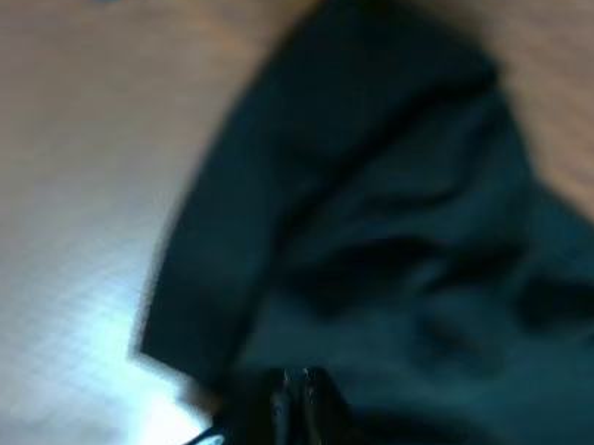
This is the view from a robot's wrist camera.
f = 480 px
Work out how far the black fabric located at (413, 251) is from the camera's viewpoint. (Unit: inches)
9 in
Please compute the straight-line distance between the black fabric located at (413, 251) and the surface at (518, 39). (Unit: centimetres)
11 cm
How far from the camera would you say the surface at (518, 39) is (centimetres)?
22 cm
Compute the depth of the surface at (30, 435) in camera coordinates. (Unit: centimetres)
22 cm
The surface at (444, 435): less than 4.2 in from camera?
nope
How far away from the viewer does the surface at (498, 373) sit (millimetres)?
222 mm
